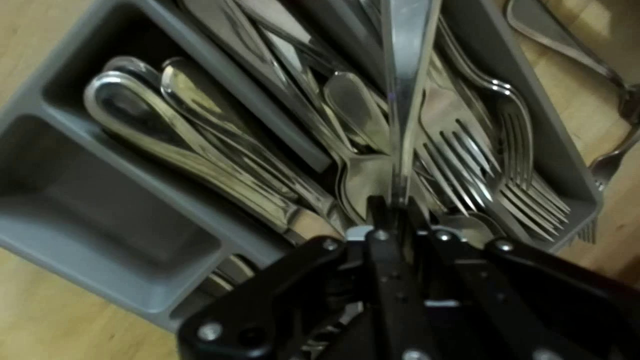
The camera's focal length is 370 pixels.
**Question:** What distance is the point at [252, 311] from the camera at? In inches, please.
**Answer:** Roughly 3.5 inches from the viewpoint.

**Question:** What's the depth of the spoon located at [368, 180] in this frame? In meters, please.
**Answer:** 0.227 meters.

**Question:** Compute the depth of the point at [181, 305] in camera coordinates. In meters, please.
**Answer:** Maybe 0.227 meters.

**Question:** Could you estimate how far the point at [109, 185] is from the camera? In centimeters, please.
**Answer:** The depth is 21.7 centimeters.

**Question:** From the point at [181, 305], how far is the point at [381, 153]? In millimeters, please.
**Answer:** About 155 millimeters, straight-line.

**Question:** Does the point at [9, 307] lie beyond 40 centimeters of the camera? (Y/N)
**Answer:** N

